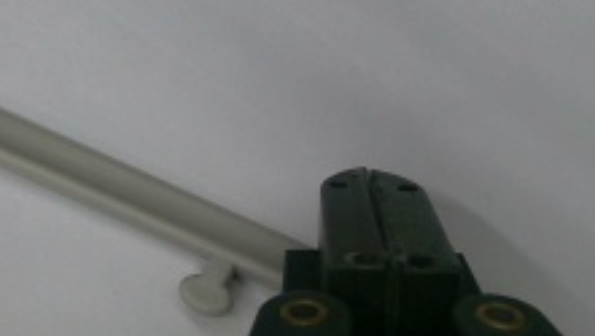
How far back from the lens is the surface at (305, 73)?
13.0 cm
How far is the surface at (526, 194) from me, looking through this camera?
12.1 cm
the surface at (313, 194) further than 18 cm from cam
No
